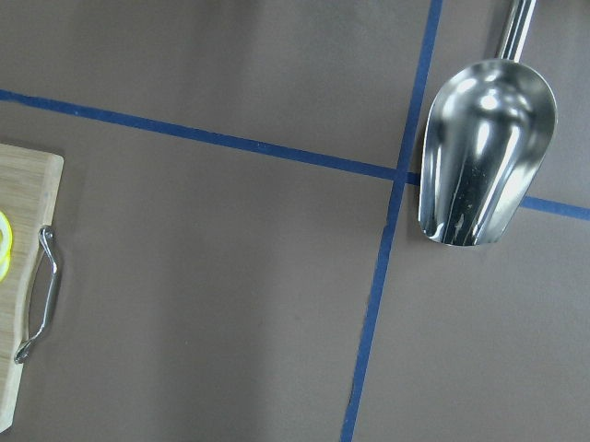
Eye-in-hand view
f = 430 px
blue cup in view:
No
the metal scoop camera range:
13 inches
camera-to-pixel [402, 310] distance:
15 inches
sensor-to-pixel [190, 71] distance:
15 inches
